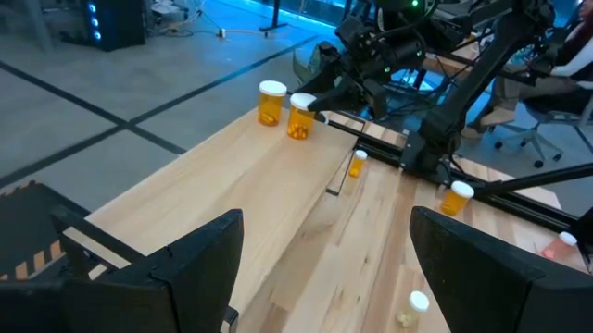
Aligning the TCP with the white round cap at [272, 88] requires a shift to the left.
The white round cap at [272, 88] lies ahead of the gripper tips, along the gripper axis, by 41.6 centimetres.
